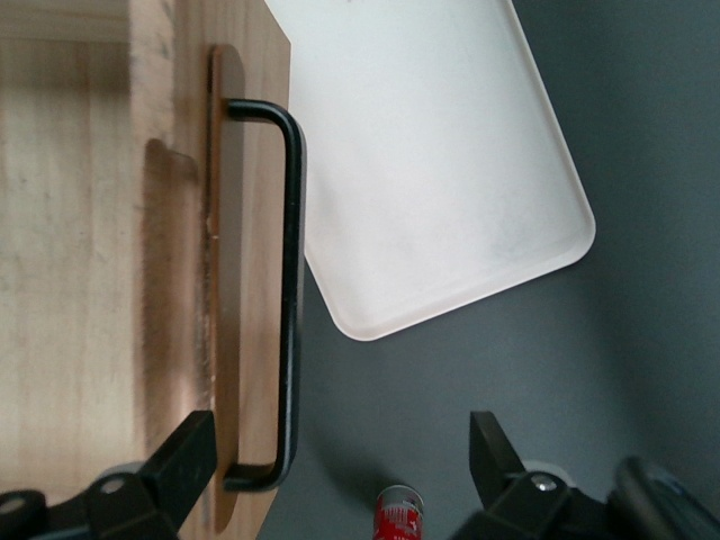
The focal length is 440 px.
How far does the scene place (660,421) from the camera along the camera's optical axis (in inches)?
16.83

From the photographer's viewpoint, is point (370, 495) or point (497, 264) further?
point (370, 495)

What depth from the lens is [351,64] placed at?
415mm

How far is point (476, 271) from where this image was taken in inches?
16.84

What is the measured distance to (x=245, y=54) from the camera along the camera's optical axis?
0.204m

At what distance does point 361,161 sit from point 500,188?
13.6 cm

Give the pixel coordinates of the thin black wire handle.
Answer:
(290,293)

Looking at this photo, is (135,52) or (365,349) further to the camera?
(365,349)

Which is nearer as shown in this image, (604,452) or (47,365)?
(47,365)

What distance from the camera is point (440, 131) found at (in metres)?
0.413

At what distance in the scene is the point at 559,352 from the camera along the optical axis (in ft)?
1.412

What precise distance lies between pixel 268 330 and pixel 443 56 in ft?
1.026

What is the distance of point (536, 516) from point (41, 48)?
30.8 centimetres

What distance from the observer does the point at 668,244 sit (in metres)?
0.404

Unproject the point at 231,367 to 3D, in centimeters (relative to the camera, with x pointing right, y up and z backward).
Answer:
(-5.6, -4.1, -18.2)

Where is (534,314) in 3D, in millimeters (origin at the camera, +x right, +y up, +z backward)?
(168, -43, -428)

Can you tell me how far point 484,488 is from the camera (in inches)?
4.56

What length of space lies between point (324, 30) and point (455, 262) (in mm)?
257
